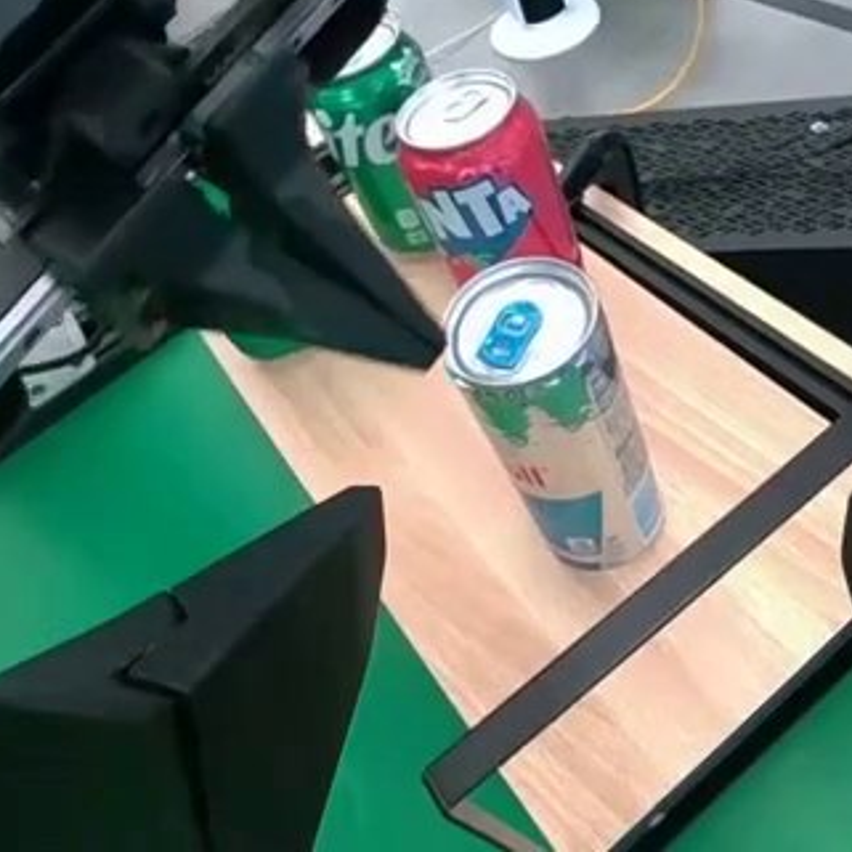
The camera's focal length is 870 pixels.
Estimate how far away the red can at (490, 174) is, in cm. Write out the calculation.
Physical size ~ 6.2 cm
Edge pixels: (417, 198), (552, 156)
Size in pixels = sqrt((552 - 417)**2 + (198 - 156)**2) = 141 px
Distance from the camera = focal length * physical size / size in pixels = 870 * 6.2 / 141 = 38.3 cm
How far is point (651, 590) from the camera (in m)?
0.20
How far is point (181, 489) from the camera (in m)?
0.51
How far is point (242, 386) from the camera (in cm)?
47.8
